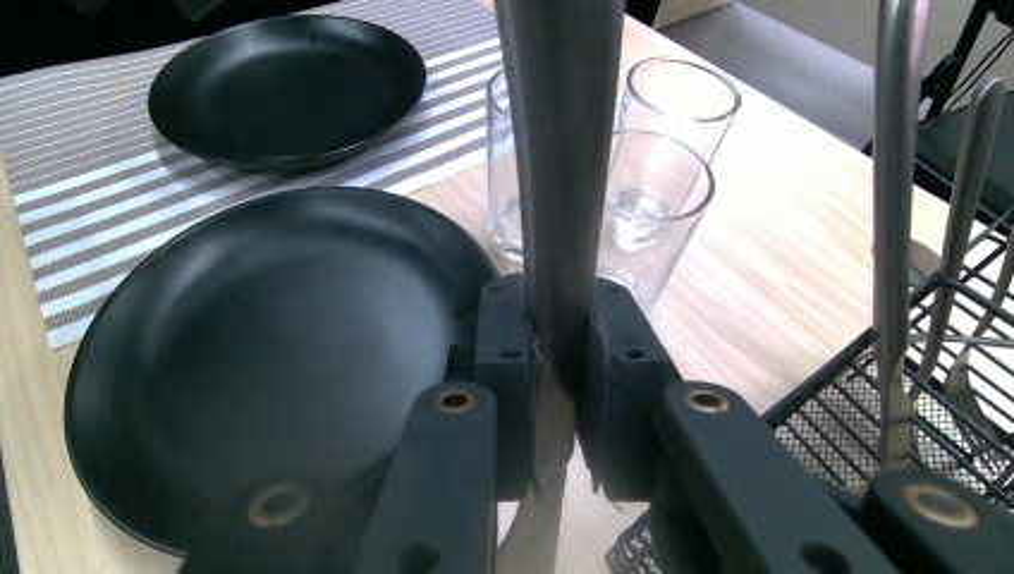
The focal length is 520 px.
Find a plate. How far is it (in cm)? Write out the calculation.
Position in the image: (276, 99)
Opposite edges: (148, 104), (425, 81)
Apparent size = √((425 − 148)² + (104 − 81)²) = 278 px
Physical size ≈ 20.8 cm
Depth = focal length × physical size / apparent size = 520 × 20.8 / 278 = 38.9 cm
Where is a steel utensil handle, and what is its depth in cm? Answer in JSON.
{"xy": [900, 135], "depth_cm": 13.0}
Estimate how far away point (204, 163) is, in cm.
38.7
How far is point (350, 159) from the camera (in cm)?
39.6
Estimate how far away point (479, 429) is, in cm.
6.4
